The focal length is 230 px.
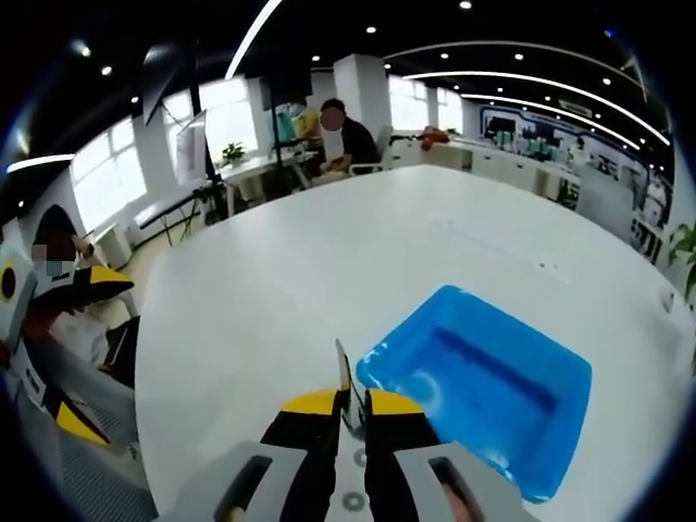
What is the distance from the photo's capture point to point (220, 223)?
0.573 m

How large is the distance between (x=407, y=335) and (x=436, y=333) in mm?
52

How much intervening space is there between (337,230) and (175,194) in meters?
0.597

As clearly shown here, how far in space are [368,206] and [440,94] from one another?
6239 mm

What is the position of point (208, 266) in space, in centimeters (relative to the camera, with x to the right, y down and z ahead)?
(-27.2, -2.0, 37.8)

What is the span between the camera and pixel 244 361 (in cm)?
21.0

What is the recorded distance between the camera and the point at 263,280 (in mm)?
323

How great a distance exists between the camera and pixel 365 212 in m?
0.492

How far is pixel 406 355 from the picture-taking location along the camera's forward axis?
186 mm

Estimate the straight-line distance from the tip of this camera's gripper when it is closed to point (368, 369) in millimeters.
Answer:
18

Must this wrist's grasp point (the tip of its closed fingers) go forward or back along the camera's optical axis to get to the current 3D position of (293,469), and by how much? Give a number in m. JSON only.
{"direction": "back", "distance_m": 0.082}

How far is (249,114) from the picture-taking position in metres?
3.099

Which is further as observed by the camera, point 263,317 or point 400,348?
point 263,317

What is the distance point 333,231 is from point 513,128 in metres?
5.431

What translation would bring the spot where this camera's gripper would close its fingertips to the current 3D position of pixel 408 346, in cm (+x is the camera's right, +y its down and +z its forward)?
(4.4, -0.4, 5.8)

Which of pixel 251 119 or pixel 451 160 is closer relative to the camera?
pixel 451 160

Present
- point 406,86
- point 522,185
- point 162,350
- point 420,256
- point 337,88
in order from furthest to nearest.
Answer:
point 406,86, point 337,88, point 522,185, point 420,256, point 162,350

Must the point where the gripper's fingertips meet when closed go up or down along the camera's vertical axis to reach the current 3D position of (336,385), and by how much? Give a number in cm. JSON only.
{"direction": "down", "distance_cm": 3.3}

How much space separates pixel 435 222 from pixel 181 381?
491mm

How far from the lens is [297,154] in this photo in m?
1.934

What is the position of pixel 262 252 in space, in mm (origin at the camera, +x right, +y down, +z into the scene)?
(-160, -44, 393)

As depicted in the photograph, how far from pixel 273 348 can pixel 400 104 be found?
5793 mm

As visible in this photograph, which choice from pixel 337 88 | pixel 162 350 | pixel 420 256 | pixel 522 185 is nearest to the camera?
pixel 162 350

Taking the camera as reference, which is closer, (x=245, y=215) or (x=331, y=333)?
(x=331, y=333)

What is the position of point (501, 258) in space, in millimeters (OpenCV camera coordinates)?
(244, -31, 314)

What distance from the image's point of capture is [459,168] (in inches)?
114.12

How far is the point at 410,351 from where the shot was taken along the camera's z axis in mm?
190
